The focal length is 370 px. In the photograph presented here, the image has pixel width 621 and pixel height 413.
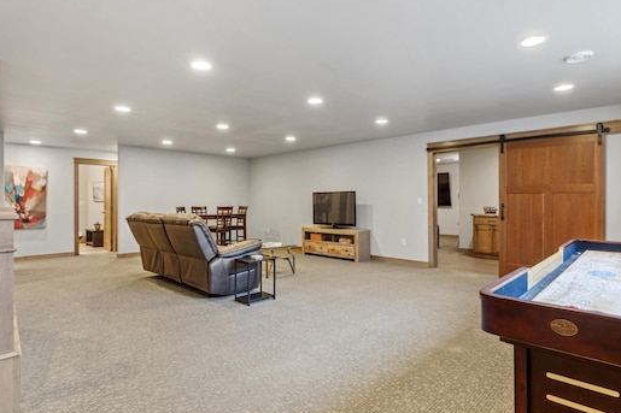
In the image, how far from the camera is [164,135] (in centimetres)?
688

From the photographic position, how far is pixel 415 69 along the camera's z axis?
3447mm

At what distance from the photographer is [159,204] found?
8614mm

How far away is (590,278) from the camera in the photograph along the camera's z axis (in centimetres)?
214

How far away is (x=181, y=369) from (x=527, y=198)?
511 centimetres

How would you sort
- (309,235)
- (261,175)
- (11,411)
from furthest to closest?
1. (261,175)
2. (309,235)
3. (11,411)

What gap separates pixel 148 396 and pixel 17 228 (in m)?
7.27

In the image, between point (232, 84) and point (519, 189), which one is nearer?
point (232, 84)

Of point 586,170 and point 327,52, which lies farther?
point 586,170

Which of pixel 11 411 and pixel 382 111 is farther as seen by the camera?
pixel 382 111

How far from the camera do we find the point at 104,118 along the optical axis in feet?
18.2

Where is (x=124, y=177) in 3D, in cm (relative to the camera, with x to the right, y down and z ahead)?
(-398, -63, 803)

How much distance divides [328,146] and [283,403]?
663 cm

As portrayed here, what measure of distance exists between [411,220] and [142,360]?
5.17 metres

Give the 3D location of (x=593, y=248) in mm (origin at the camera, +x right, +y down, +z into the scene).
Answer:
(2670, 396, 3388)

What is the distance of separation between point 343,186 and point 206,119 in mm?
3481

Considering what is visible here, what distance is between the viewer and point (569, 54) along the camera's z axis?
3065 millimetres

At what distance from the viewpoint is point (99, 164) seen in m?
8.70

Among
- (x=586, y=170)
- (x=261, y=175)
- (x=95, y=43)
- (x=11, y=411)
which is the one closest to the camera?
(x=11, y=411)

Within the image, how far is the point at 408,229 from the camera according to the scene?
22.6 ft

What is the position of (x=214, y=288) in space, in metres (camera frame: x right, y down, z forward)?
(-1.14, 0.97, 4.43)

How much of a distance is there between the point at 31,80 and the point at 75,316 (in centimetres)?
247

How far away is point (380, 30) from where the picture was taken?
2658mm
